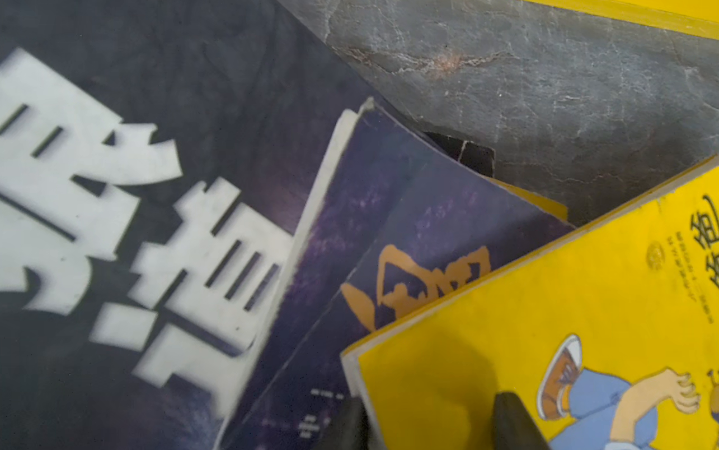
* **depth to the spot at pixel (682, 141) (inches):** 8
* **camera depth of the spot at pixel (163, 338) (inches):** 4
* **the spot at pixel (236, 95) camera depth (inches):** 4
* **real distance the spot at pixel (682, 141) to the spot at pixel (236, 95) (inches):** 9
